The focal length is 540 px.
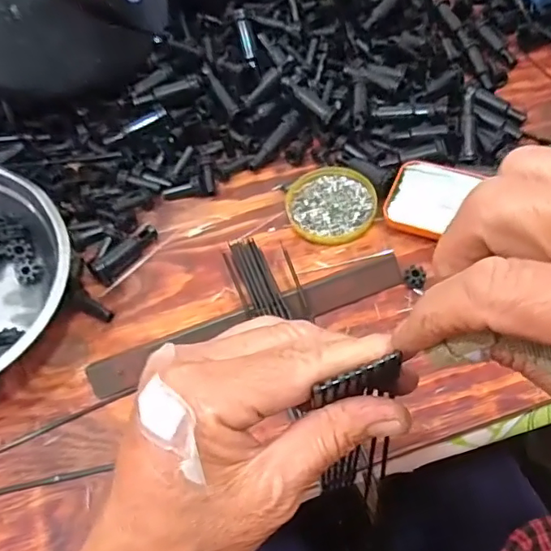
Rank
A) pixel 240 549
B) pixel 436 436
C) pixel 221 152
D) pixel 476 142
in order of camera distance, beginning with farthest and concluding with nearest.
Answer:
pixel 221 152
pixel 476 142
pixel 436 436
pixel 240 549

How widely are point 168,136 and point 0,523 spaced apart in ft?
1.236

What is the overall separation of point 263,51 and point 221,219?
197 millimetres

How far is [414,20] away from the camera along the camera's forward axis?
2.142 feet

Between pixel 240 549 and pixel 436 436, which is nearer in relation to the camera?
pixel 240 549

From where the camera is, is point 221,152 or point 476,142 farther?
point 221,152

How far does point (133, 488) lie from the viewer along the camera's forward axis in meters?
0.182

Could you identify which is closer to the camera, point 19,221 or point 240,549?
point 240,549

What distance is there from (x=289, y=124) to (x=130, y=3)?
0.694 ft

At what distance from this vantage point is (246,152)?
0.576 m

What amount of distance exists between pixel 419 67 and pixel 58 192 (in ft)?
1.267

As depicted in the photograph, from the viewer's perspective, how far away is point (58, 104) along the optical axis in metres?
0.620

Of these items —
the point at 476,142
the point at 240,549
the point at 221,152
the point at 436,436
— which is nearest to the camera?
the point at 240,549

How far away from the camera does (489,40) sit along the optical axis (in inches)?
24.36

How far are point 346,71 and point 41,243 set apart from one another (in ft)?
1.126

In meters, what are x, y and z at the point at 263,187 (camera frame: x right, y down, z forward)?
(-0.007, -0.083, 0.562)

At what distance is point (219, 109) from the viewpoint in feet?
1.975

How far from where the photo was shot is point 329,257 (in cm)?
49.3

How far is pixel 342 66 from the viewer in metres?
0.599

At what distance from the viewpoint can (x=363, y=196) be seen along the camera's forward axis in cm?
52.0

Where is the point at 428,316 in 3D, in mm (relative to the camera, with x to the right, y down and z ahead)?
(49, 13, 165)

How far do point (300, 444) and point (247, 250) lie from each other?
0.975ft

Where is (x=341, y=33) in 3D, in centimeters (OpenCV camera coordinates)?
(8.0, -26.3, 64.1)
